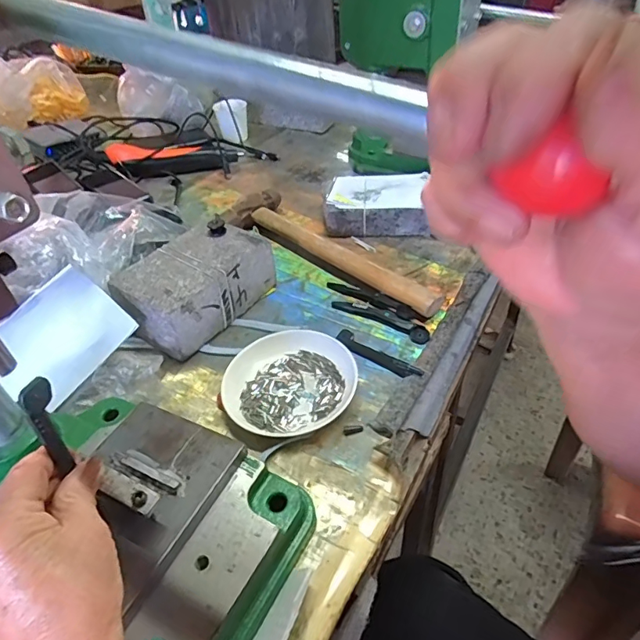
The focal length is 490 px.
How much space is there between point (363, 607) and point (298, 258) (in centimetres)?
38.5

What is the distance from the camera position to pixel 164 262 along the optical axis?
500 mm

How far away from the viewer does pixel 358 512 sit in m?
0.35

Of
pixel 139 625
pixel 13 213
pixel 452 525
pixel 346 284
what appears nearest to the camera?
pixel 13 213

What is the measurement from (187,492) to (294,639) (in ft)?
0.36

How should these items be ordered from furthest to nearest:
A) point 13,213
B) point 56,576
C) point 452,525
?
point 452,525 → point 56,576 → point 13,213

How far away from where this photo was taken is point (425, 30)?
610mm

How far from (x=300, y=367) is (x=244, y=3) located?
1.53 m

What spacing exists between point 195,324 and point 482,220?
14.24 inches

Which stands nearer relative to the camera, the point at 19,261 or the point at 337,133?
the point at 19,261

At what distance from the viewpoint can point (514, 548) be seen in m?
0.83

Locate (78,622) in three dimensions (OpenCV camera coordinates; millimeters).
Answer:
(-104, 131, 210)

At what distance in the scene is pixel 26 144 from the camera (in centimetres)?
79.1

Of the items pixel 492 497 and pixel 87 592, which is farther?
pixel 492 497

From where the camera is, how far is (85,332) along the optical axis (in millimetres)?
438

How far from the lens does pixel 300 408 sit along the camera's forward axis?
0.42 m

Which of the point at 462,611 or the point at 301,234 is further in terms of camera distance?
the point at 301,234

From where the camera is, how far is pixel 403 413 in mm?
403

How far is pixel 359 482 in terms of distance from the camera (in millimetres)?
369

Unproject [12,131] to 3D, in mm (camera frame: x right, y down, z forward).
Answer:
(-498, -305, 787)

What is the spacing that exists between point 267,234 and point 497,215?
50.3cm

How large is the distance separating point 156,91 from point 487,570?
1.01 meters

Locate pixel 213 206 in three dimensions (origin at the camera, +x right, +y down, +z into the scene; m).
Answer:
(-0.153, -0.163, 0.700)
